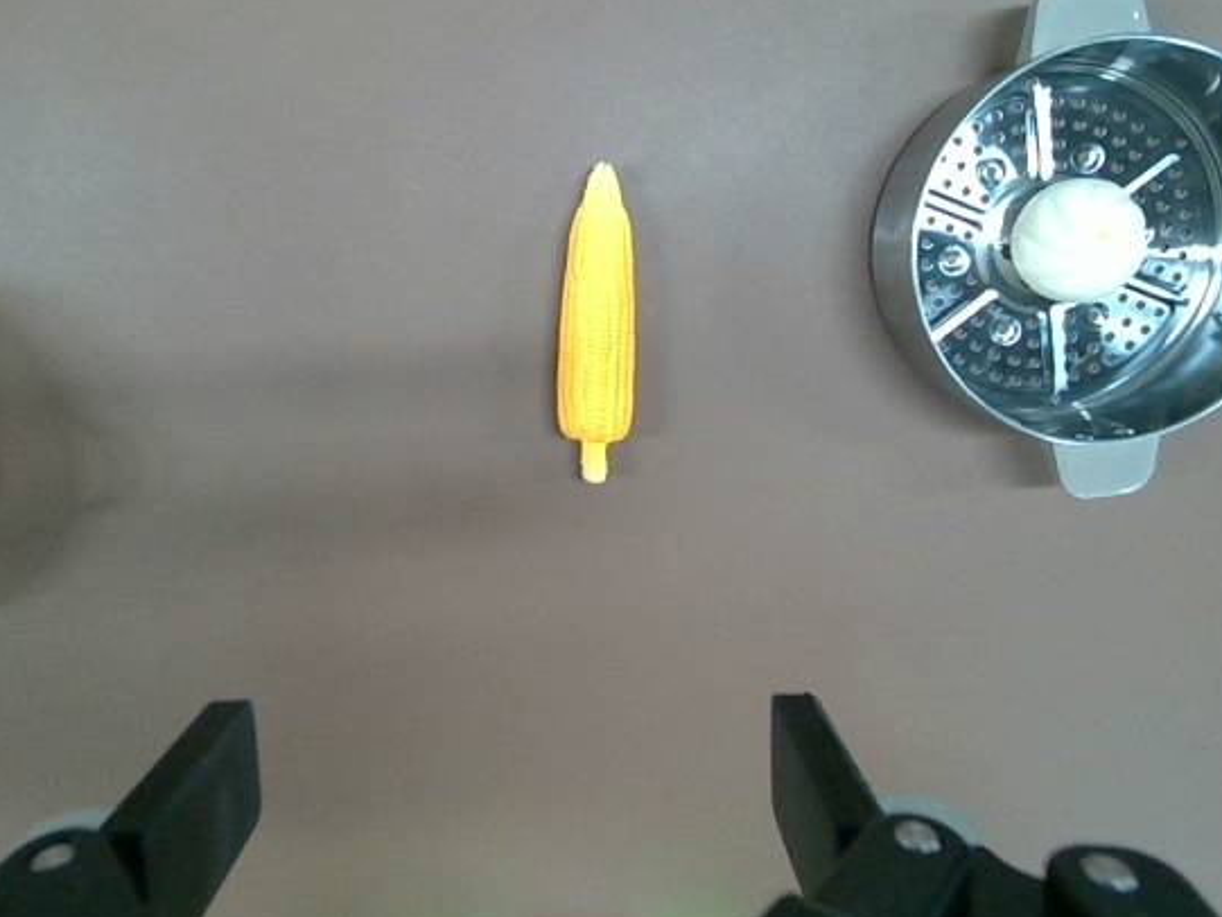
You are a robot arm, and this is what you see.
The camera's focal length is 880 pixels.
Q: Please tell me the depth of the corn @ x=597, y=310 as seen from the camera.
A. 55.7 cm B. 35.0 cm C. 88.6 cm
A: A.
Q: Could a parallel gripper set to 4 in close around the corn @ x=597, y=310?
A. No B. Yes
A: B.
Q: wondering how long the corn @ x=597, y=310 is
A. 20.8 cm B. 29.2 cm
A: A.
